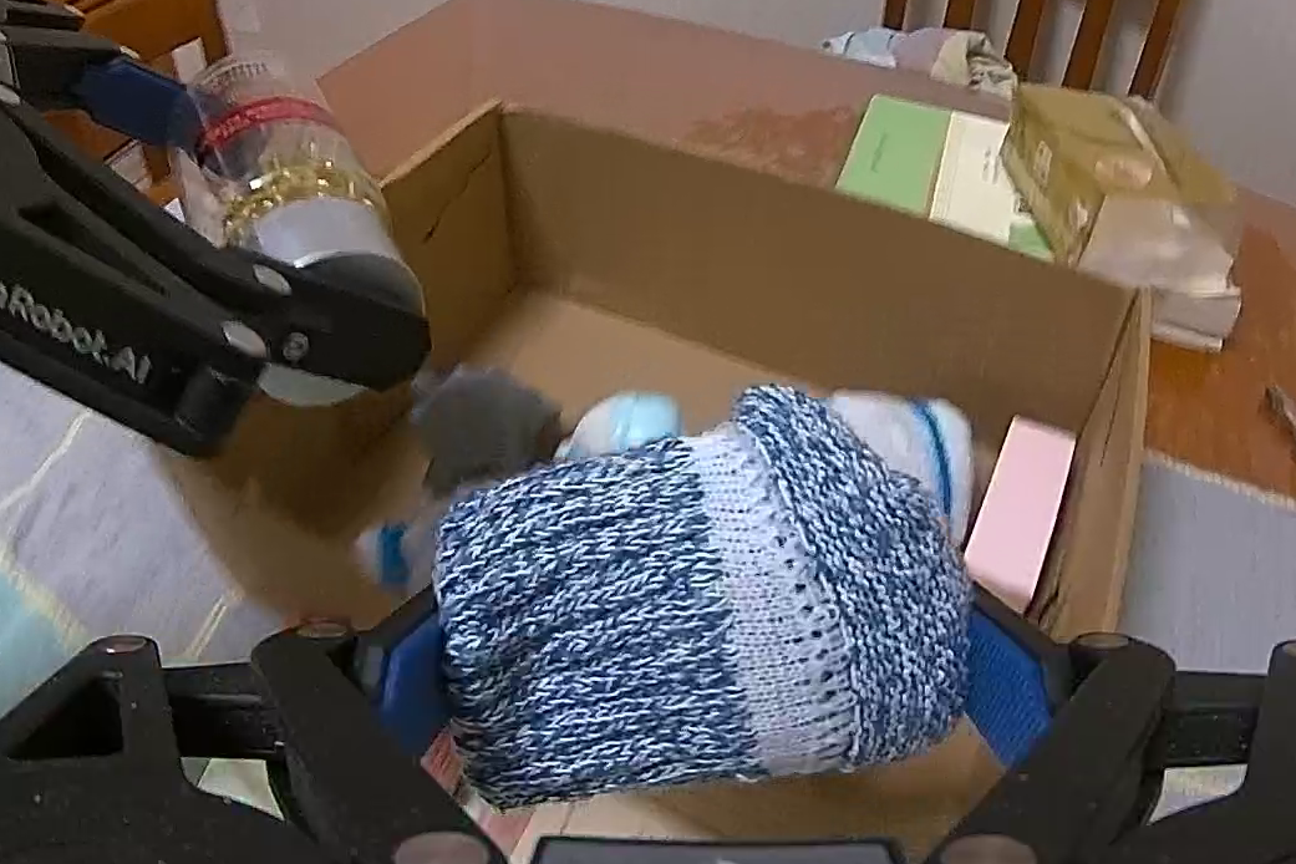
Check the length of the blue-and-white knitted sock roll seen at 701,605.
1) 145 millimeters
2) 68 millimeters
3) 15 millimeters
4) 32 millimeters
Answer: 2
What distance separates the bottle seen at 290,169 from the blue-and-white knitted sock roll seen at 701,605?
1) 40 millimeters
2) 22 millimeters
3) 132 millimeters
4) 73 millimeters
Answer: 3
How wide should I open the fingers to get around the blue-and-white knitted sock roll seen at 701,605?
1) 29 millimeters
2) 19 millimeters
3) 45 millimeters
Answer: 3
For this image, determine the depth of the box seen at 751,257.
1) 390 millimeters
2) 629 millimeters
Answer: 1
